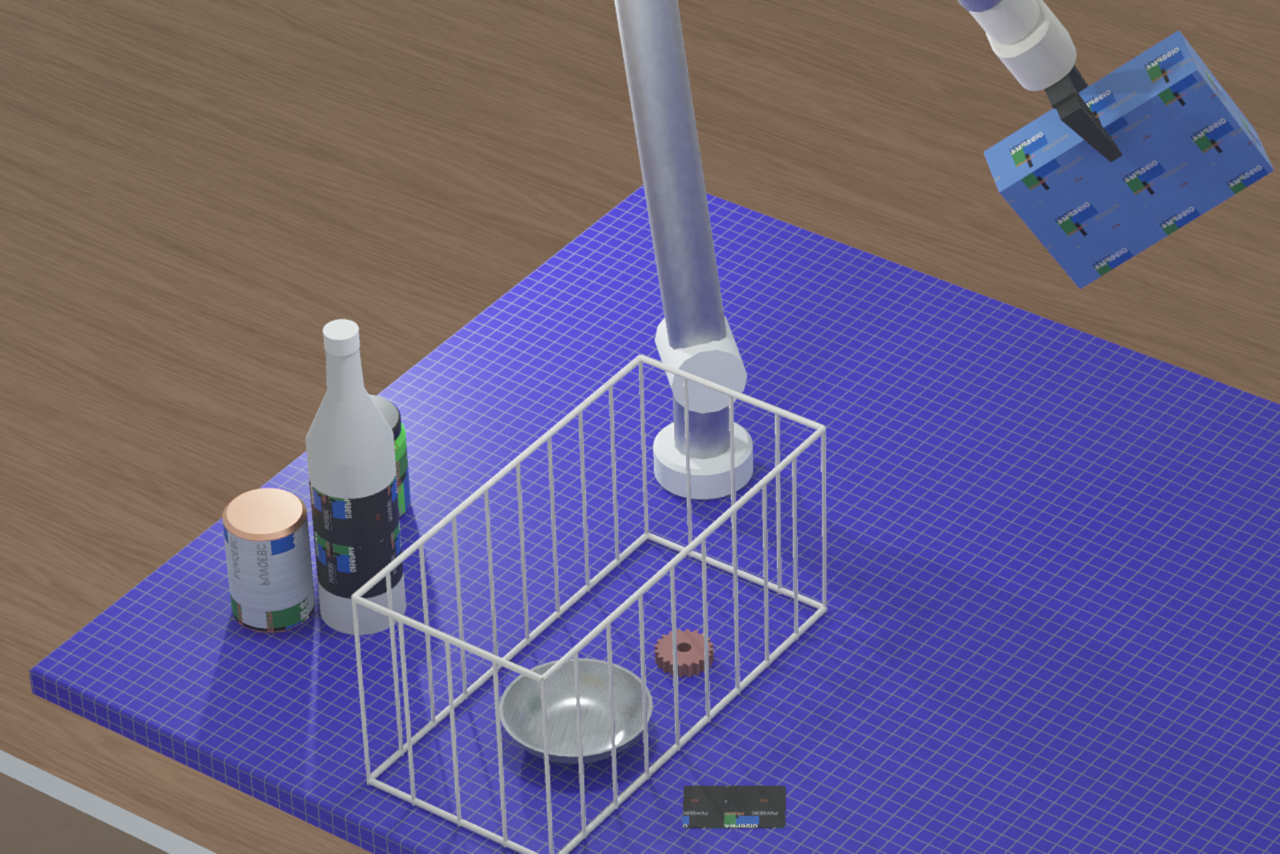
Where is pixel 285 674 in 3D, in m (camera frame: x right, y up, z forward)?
(-0.309, -0.215, 4.127)

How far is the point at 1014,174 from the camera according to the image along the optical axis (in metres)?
4.203

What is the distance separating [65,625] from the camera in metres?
5.441

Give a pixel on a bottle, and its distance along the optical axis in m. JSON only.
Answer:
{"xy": [353, 492], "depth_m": 4.076}

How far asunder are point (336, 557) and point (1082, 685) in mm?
655

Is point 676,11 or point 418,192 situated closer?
point 676,11

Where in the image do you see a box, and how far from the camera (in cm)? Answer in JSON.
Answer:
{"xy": [1153, 173], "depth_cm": 422.1}

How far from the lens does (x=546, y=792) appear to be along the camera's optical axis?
3.864 m

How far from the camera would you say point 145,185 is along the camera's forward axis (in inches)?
243.39

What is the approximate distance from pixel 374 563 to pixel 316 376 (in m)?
1.716

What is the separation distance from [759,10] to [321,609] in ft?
8.078

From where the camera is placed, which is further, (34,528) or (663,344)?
(34,528)

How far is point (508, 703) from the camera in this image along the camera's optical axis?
13.278ft

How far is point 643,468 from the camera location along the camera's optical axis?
422.0cm

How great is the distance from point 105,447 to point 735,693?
5.916 feet

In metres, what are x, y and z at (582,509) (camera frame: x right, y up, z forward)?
(-0.050, -0.072, 4.157)

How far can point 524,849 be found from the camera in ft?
12.869

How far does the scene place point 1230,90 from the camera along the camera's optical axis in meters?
6.292

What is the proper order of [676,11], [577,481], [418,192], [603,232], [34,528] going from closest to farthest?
[676,11] < [577,481] < [603,232] < [34,528] < [418,192]
